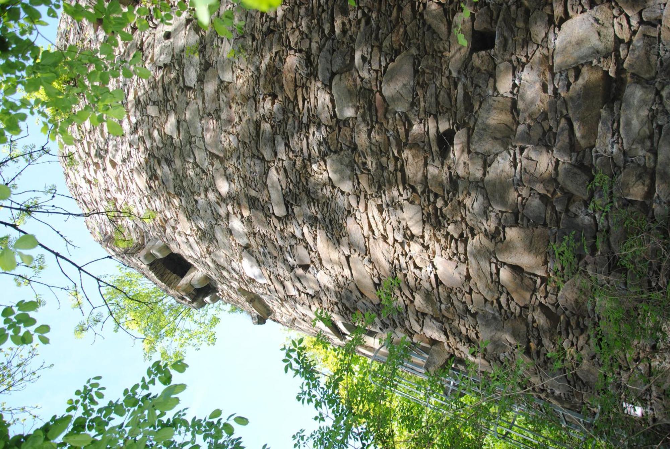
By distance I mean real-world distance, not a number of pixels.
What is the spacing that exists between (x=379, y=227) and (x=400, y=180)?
0.39m

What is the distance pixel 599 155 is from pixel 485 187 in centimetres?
55

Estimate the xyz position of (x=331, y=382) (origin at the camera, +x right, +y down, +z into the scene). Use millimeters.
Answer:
(-20, 978, 2988)

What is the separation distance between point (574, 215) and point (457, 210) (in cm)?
60

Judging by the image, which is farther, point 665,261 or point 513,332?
point 513,332

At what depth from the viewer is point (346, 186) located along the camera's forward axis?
10.2ft

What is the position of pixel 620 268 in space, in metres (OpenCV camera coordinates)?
(1.23, 0.19, 2.08)

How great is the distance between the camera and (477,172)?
2416mm

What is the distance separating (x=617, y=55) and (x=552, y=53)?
252mm

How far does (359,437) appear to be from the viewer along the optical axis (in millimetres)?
2867

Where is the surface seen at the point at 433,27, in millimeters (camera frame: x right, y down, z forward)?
(493, -983, 2410)

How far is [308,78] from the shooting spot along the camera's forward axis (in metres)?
3.08

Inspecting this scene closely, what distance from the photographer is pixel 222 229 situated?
453cm

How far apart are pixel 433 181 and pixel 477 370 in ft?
4.16

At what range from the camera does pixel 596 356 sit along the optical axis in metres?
2.36

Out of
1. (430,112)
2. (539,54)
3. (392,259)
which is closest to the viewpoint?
(539,54)

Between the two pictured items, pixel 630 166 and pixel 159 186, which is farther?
pixel 159 186

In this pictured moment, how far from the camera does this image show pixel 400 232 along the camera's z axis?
2.91 meters

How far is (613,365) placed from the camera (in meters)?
2.25

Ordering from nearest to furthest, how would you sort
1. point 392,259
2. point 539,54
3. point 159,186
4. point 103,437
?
1. point 103,437
2. point 539,54
3. point 392,259
4. point 159,186

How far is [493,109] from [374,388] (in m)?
1.87

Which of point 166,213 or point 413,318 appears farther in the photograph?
point 166,213

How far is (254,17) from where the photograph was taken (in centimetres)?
336
